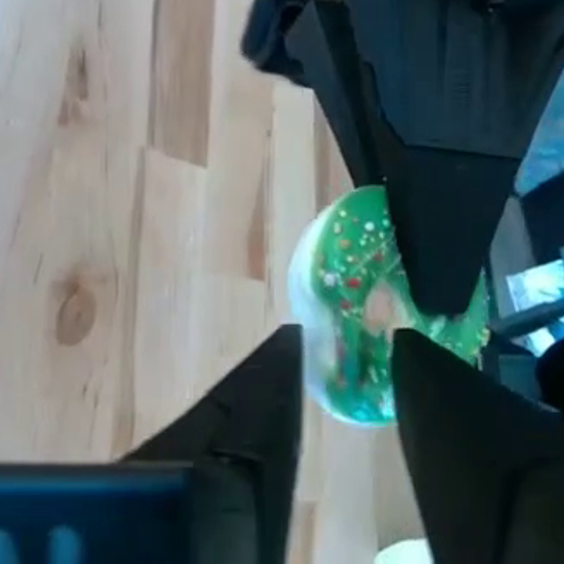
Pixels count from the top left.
The straight-line distance between the gripper tips and the donut seen at 350,304 is 1.1cm.
